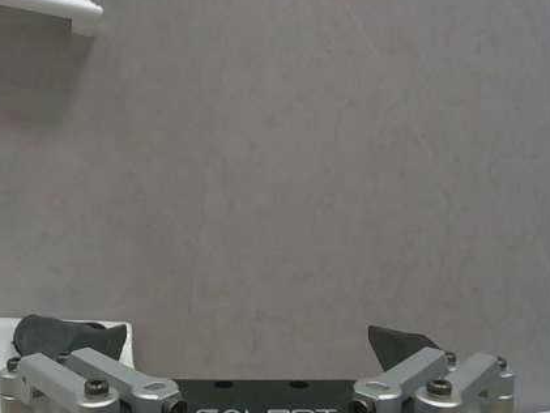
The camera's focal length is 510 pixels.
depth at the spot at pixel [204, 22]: 66.0 cm.
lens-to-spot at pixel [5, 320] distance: 61.7 cm.
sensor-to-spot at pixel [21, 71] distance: 58.8 cm.
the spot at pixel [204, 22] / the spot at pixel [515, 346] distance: 76.4 cm.
